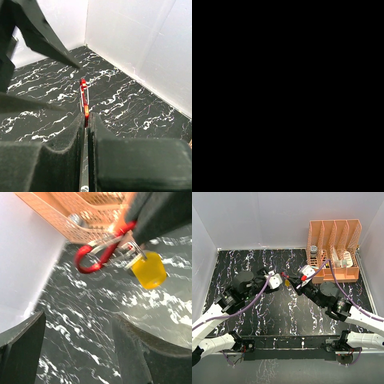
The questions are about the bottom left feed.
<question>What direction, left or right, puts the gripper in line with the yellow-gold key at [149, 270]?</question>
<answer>right</answer>
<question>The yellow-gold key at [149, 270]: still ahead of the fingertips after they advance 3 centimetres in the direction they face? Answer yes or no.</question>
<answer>no</answer>
